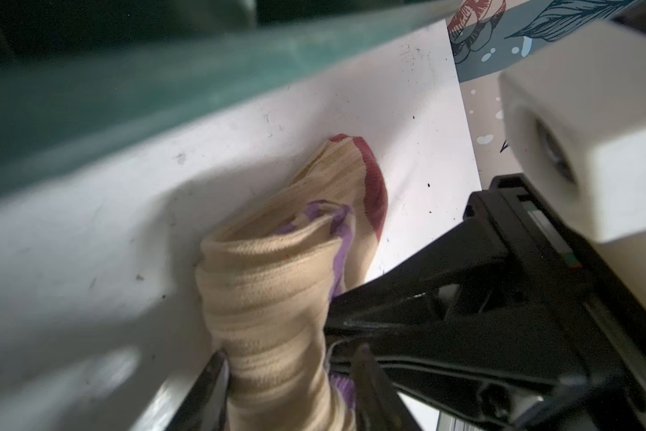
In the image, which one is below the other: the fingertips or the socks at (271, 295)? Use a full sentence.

The fingertips appear below the socks at (271, 295) in the image.

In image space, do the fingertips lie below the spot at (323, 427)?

No.

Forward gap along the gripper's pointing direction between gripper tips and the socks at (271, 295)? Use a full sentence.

The socks at (271, 295) lies ahead of the gripper tips, along the gripper axis, by 0.9 centimeters.

